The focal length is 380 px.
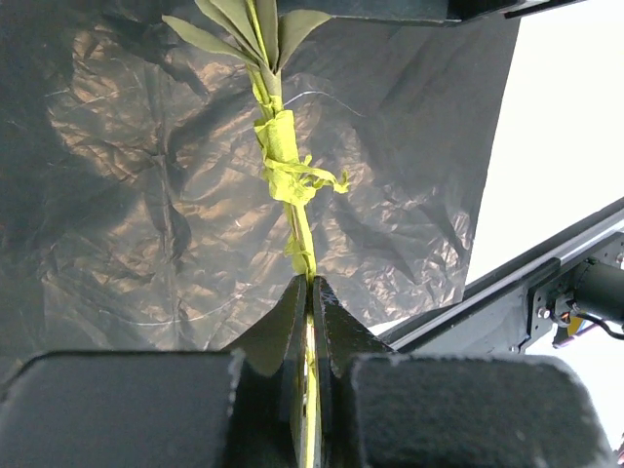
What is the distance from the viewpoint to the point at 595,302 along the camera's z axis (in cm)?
43.8

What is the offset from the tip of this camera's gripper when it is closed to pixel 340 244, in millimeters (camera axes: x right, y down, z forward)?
(21, -14, 129)

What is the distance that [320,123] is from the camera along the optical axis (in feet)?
0.792

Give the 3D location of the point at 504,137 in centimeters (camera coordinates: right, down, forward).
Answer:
(16.6, -8.9, 33.1)

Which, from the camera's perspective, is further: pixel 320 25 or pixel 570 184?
pixel 570 184

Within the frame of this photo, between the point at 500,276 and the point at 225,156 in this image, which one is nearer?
the point at 225,156

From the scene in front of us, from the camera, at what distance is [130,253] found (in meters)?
0.210

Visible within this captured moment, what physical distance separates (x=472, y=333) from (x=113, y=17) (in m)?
0.399

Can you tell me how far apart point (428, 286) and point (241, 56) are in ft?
0.890

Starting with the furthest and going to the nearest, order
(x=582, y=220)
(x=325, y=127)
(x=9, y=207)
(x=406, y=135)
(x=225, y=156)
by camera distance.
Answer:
(x=582, y=220) → (x=406, y=135) → (x=325, y=127) → (x=225, y=156) → (x=9, y=207)

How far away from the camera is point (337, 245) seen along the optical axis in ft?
0.910

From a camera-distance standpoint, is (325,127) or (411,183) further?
(411,183)

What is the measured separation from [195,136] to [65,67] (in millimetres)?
64

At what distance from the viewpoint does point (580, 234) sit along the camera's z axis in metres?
0.455

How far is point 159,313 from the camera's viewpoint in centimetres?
22.8

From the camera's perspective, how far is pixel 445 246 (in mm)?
335

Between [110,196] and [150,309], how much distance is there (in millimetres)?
70

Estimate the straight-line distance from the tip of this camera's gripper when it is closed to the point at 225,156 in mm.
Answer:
107

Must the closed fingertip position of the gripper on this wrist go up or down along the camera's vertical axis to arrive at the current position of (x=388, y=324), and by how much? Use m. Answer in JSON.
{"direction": "down", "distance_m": 0.056}

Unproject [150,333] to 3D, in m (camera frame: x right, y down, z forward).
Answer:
(-0.099, 0.057, 0.230)

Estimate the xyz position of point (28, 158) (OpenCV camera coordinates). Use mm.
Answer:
(-132, -38, 175)

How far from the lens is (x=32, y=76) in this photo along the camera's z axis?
6.55 inches

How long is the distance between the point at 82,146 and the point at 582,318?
0.560 meters

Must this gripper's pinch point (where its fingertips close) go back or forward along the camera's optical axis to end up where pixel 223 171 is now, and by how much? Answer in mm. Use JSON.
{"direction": "forward", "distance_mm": 72}

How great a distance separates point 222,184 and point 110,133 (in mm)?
63

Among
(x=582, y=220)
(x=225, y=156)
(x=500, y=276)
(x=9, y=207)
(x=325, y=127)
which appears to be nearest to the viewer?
(x=9, y=207)

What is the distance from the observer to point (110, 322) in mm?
216
